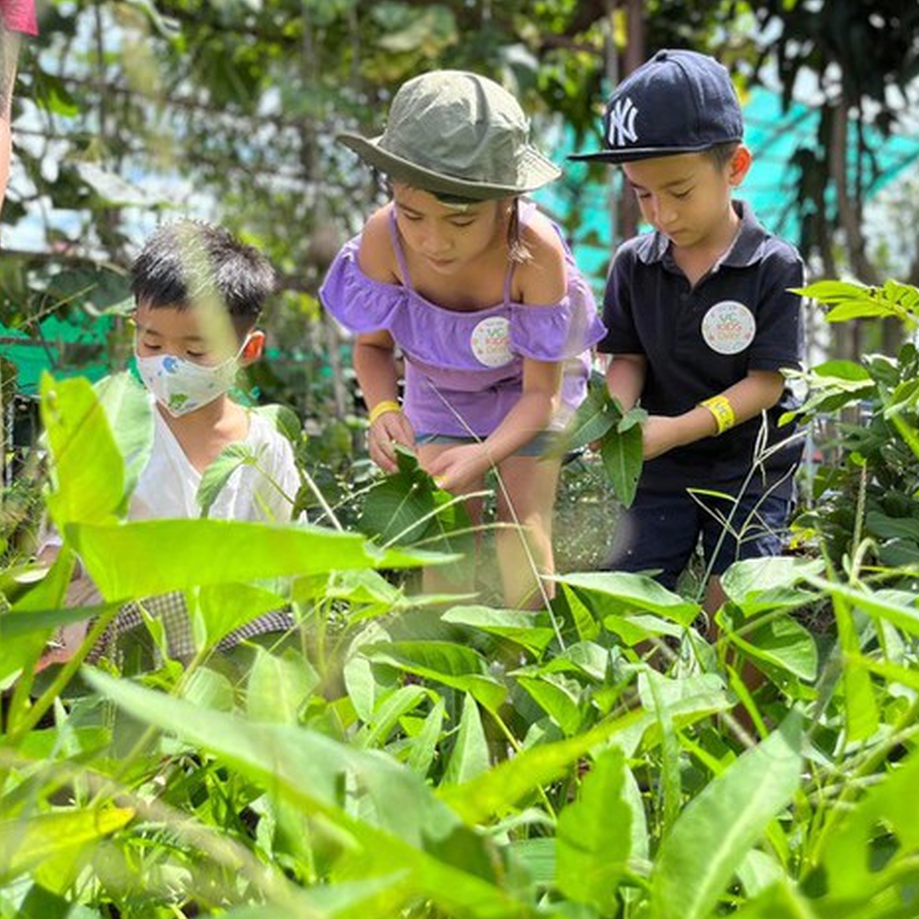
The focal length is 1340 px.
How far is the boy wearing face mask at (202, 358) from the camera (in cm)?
168.0
